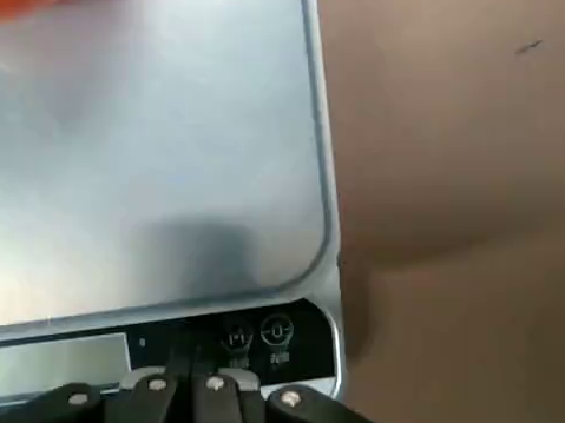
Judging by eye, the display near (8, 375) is 158 mm from the camera.
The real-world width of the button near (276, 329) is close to 11 mm.
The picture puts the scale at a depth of 139 mm.
